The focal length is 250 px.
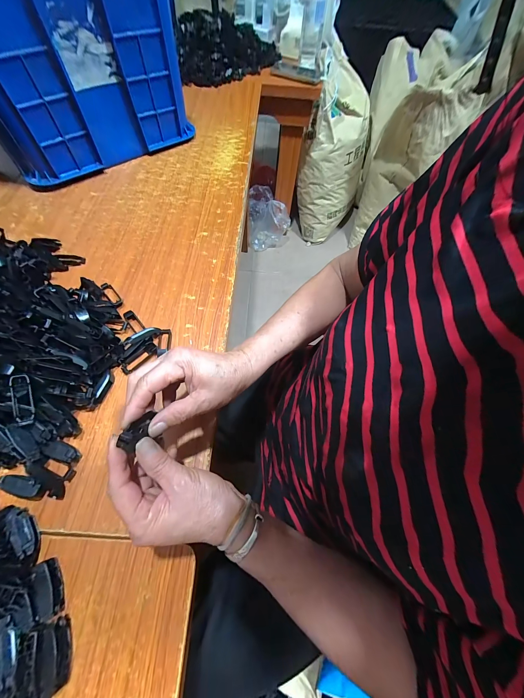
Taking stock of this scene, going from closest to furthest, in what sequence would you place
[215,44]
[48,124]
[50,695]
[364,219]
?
[50,695] → [48,124] → [215,44] → [364,219]

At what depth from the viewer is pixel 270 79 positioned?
80.4 centimetres

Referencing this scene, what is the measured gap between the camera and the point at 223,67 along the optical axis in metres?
0.782

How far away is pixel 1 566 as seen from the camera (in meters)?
0.246

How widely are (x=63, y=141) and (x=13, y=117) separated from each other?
6.8 centimetres

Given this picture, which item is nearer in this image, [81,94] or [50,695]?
[50,695]

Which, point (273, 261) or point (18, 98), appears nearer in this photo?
point (18, 98)

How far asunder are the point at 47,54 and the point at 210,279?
0.448 metres

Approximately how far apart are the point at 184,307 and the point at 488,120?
0.387 meters

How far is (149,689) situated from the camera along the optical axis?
0.759ft

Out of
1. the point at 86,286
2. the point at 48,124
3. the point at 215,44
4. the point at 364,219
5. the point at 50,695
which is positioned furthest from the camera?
the point at 364,219

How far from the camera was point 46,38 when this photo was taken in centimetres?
40.4

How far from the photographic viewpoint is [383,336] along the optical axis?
22.9 centimetres

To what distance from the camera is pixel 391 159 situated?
1.020 meters

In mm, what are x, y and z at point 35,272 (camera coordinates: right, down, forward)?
(-361, -121, 403)

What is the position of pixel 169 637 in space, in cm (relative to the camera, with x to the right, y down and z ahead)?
(-9.0, 28.2, 24.8)

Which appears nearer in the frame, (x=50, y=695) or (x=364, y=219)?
(x=50, y=695)

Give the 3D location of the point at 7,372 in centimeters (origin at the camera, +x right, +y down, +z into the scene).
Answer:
(-30.0, 2.8, 29.8)

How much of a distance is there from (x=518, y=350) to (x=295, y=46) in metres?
1.238

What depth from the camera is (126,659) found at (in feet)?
0.783

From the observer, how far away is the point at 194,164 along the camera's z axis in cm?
58.7

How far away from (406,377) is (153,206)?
1.854 ft

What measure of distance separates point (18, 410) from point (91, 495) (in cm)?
13.2
